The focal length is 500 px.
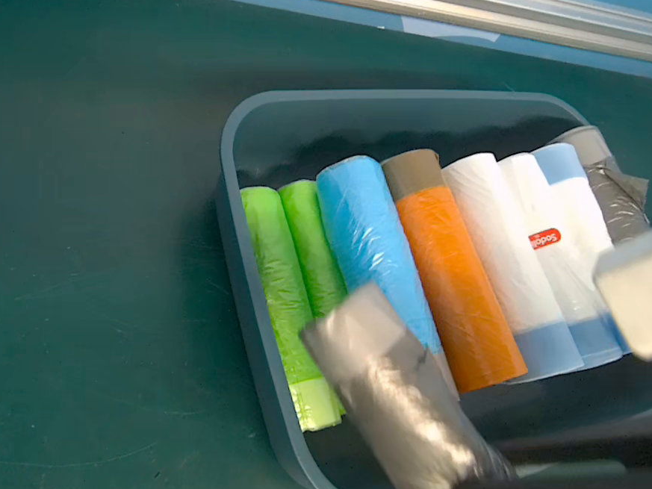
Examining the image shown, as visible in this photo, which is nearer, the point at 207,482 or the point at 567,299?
the point at 207,482

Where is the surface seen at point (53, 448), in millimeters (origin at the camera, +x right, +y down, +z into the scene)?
(-150, 105, 257)

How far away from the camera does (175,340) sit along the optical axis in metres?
0.31

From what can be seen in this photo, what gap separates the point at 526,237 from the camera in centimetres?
36.7

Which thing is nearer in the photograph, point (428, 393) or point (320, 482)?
point (428, 393)

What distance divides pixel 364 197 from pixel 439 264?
59 millimetres

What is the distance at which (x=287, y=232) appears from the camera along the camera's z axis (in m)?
0.33

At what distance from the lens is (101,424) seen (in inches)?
10.75

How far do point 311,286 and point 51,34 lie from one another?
25.8cm

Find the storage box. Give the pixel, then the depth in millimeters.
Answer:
(231, 240), 295 millimeters

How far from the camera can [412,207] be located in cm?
32.9

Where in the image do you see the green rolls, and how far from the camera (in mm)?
(284, 279), 313 mm

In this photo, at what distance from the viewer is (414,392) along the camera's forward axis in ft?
0.69

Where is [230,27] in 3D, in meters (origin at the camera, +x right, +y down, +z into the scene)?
(-0.084, -0.174, 0.418)

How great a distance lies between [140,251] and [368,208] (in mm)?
150

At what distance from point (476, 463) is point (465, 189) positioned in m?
0.19

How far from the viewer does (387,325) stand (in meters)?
0.21

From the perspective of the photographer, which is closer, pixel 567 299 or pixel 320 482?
pixel 320 482

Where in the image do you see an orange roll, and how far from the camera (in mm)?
[459, 287], 316 mm

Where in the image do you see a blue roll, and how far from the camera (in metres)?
(371, 240), 0.306 metres

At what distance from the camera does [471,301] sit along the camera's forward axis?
0.31 m
